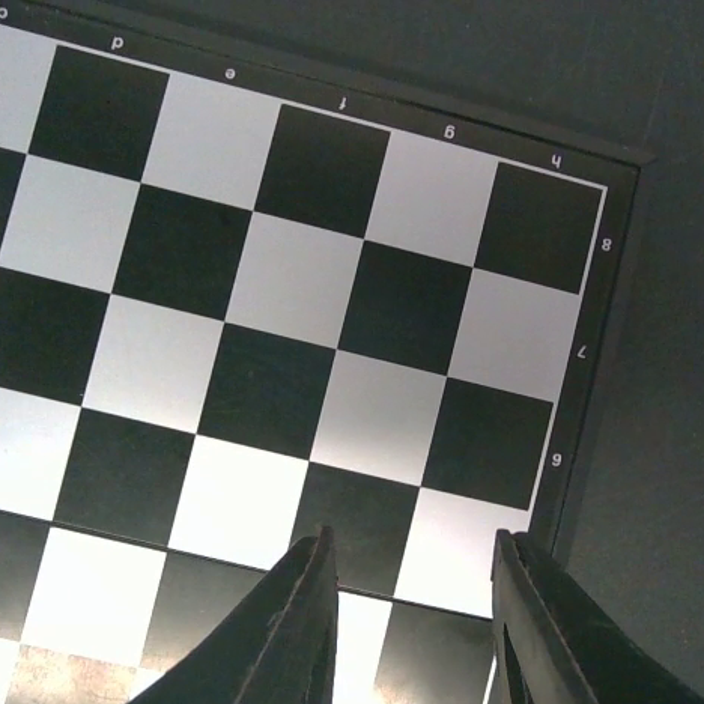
What is the depth gap between the gripper fingertips and the board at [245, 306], along the approach direction only? A rough figure will do. Approximately 3 in
which direction should the robot hand go, and how much, to face the board straight on
A rough figure will do. Left: 2 in and up: 1 in
